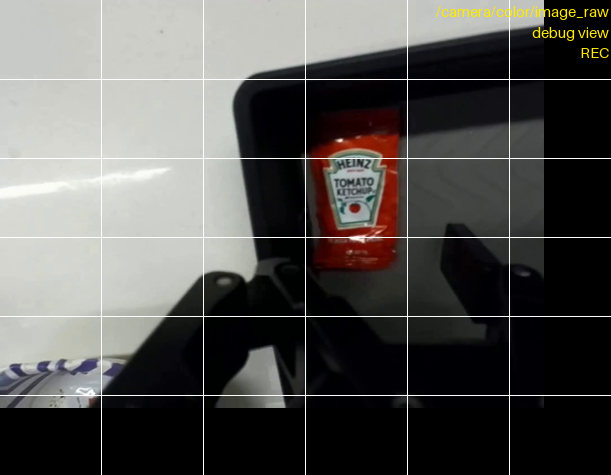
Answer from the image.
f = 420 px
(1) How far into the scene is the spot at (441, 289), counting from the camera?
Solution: around 19.6 cm
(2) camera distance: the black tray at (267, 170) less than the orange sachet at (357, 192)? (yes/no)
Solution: yes
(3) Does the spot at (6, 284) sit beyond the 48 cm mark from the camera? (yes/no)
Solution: no
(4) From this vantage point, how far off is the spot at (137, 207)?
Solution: around 20.2 cm
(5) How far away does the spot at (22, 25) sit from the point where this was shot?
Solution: around 18.8 cm
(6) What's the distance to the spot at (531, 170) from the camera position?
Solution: around 17.7 cm
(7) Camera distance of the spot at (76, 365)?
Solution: around 18.0 cm
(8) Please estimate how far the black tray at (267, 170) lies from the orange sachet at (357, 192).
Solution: around 4.9 cm
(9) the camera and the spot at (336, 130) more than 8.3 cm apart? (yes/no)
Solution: yes
